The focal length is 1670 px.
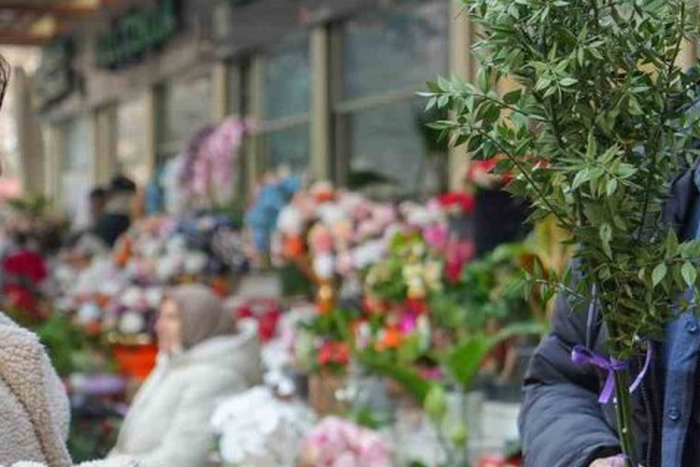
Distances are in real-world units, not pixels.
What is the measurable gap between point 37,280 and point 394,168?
231 cm

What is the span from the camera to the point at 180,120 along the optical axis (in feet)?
50.7

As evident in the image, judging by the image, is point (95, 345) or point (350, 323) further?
point (95, 345)

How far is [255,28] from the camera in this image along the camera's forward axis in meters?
12.7

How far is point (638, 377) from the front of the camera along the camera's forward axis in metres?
1.83

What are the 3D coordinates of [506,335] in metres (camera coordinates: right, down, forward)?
(0.52, 0.34, 5.55)

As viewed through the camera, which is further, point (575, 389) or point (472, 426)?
point (472, 426)

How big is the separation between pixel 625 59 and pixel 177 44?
13540 mm

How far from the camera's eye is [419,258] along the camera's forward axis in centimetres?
649

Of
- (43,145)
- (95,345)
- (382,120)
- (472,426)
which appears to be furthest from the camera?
(43,145)

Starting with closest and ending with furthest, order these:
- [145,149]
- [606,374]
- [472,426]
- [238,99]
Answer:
[606,374] < [472,426] < [238,99] < [145,149]

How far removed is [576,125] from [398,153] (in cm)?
902

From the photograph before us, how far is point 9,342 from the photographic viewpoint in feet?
6.99

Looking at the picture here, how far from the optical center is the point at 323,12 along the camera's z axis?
1139 cm

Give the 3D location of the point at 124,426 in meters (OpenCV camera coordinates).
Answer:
(-0.78, 0.67, 5.82)

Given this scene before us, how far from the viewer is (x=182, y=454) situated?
5547mm

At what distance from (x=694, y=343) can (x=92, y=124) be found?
16.6m

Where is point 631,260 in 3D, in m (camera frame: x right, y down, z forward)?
(0.27, 0.03, 1.60)

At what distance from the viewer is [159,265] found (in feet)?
30.3

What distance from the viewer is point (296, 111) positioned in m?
12.4

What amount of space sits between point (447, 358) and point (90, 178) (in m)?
13.5

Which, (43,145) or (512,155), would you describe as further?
(43,145)

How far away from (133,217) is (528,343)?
6.96m
